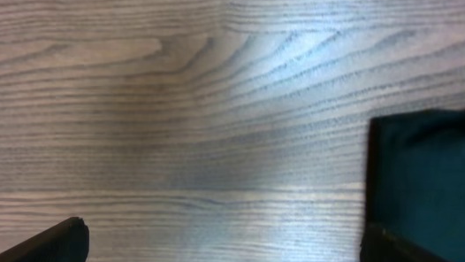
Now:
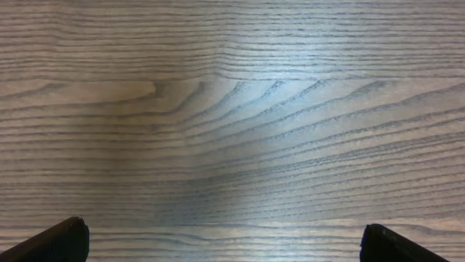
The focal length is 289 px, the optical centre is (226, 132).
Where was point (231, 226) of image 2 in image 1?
[244, 189]
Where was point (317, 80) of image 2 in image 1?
[337, 30]
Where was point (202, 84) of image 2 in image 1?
[210, 40]
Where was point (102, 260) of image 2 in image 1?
[116, 222]
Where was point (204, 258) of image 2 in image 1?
[217, 221]
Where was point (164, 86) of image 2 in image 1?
[171, 43]
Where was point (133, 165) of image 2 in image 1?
[143, 128]
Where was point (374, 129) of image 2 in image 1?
[401, 85]
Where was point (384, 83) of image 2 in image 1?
[415, 32]
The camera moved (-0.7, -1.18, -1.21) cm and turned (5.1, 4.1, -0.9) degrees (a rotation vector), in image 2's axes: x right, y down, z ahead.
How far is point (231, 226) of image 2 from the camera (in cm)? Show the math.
Same point in image 1: (244, 189)
Lens distortion: small
With the camera's turn undone = (244, 189) rotated by (-5.1, -4.1, 0.9) degrees = (222, 216)
Disparity in y = 216 - 226 = -10 px
Pixels from centre = 216 - 132 = 84 px
Depth = (focal length * move down - pixels from centre * move ahead) / disparity = (289 * (-1.18) - 84 * (-1.21)) / (-10) = (-341.02 - (-101.64)) / (-10) = -239.38 / (-10) = 23.9 cm
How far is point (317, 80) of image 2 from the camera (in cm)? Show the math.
Same point in image 1: (337, 30)
Lens distortion: small
With the camera's turn undone = (337, 30) rotated by (-5.1, -4.1, 0.9) degrees = (313, 62)
Disparity in y = 62 - 80 = -18 px
Pixels from centre = 62 - 132 = -70 px
Depth = (focal length * move down - pixels from centre * move ahead) / disparity = (289 * (-1.18) - (-70) * (-1.21)) / (-18) = (-341.02 - 84.7) / (-18) = -425.72 / (-18) = 23.7 cm
